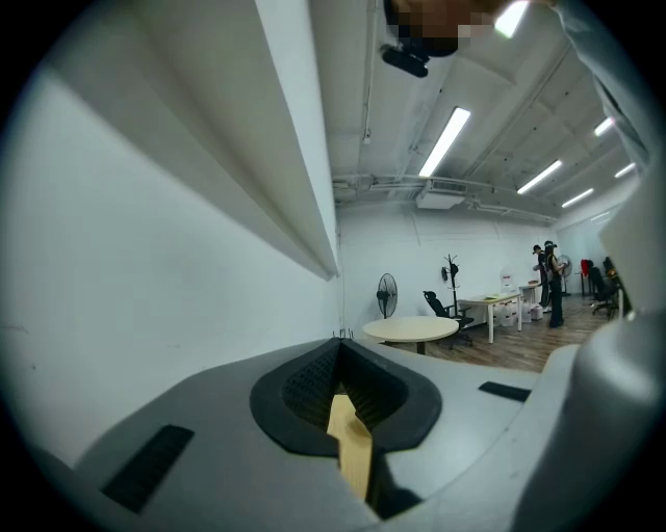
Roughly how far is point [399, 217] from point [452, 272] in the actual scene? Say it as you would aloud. one hundred sixty-two centimetres
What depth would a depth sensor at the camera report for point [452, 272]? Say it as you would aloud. two hundred seventy-four centimetres
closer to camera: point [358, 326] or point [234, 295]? point [234, 295]
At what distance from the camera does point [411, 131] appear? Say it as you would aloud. one hundred sixty-four centimetres
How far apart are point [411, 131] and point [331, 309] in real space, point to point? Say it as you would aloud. two hundred seventy-six centimetres
